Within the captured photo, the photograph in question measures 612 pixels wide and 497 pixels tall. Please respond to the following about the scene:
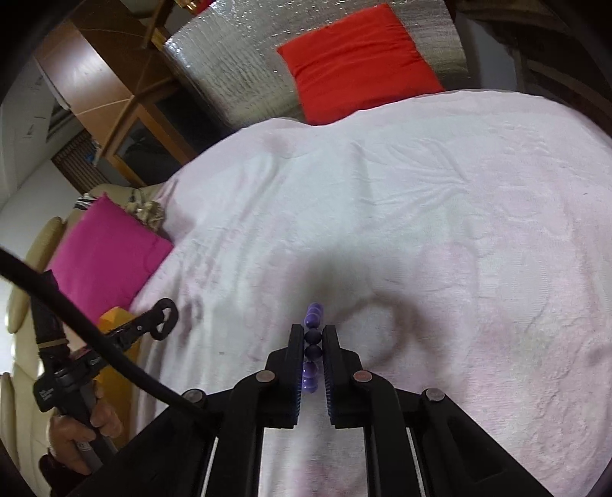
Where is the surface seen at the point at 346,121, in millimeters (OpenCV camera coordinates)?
(75, -301, 408)

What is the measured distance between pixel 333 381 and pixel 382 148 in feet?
0.986

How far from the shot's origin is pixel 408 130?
11.06 inches

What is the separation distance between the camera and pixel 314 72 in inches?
19.63

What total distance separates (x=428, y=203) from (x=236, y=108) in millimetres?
911

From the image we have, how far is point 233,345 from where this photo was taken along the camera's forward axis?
0.215m

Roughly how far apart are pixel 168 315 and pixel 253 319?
100 mm

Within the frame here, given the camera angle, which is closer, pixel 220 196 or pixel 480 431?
pixel 480 431

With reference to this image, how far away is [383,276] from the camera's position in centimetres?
17.0

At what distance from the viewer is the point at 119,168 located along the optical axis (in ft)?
2.431

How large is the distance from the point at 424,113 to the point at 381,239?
0.289 metres

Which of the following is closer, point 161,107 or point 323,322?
point 323,322

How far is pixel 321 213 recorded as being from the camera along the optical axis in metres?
0.257

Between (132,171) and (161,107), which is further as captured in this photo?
(132,171)

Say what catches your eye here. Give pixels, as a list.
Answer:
- purple bead bracelet (313, 315)
- wooden cabinet (115, 115)

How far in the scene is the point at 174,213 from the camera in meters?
0.547

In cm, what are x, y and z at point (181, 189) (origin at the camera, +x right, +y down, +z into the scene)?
(-34.2, -21.1, 53.0)

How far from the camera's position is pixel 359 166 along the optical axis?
11.03 inches
